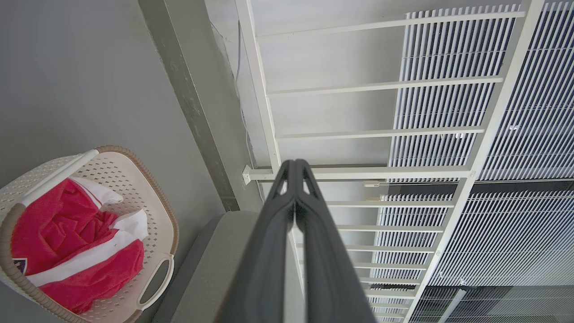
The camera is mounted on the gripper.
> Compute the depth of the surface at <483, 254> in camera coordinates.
116.9 cm
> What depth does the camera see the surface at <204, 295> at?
52.1 cm
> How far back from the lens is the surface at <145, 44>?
57.5 cm
